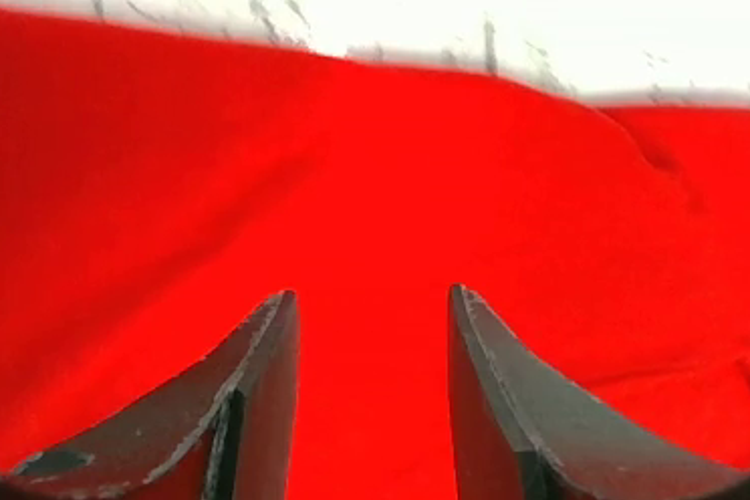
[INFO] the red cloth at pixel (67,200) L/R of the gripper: Left
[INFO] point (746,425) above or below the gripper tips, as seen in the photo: Below
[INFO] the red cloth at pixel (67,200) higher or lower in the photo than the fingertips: Higher
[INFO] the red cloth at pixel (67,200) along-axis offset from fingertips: 29mm
